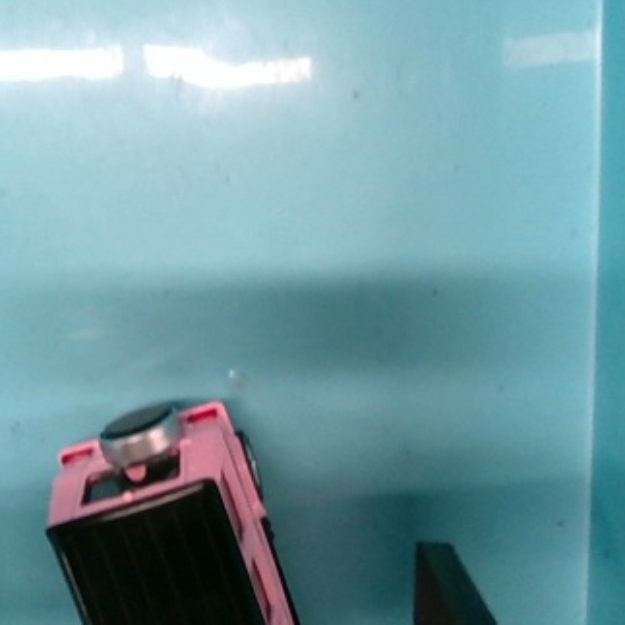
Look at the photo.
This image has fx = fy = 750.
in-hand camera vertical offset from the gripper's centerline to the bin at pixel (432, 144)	Up: 95mm.
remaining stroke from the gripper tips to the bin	68mm.
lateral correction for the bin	Right.
